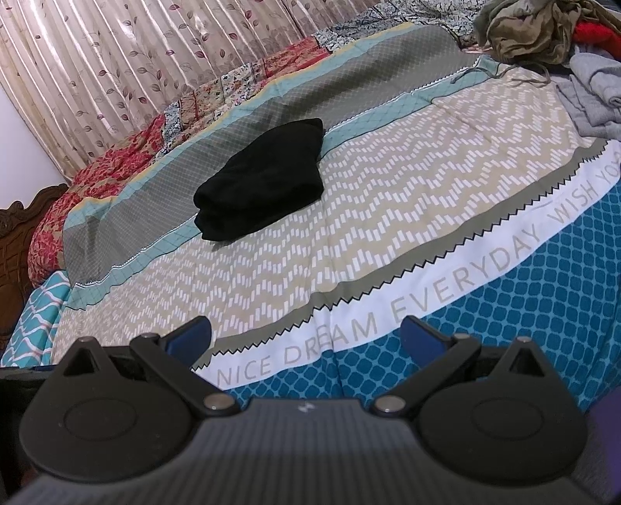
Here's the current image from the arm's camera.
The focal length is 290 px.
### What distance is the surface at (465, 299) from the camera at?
17.9 cm

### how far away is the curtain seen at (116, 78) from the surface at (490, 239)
156.9 cm

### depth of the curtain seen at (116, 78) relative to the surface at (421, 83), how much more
50.0 cm

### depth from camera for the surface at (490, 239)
19.7 cm

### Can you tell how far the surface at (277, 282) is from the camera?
30.9 cm

